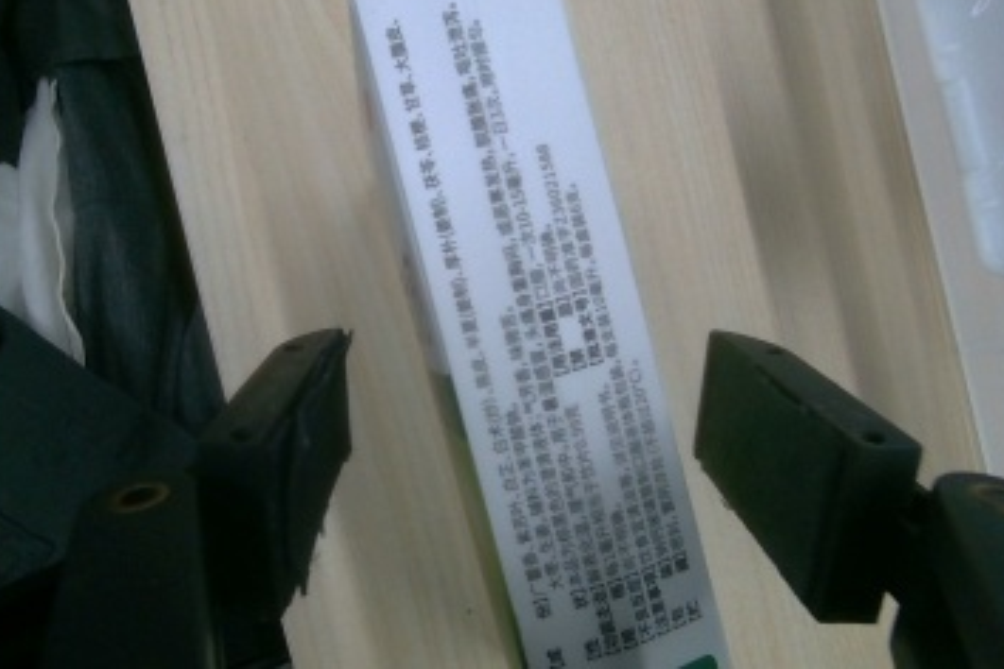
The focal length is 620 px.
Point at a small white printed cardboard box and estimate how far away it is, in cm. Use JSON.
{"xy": [534, 358], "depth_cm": 7.9}
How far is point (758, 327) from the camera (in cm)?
18.3
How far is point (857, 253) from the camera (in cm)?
18.7
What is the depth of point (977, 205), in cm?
13.2
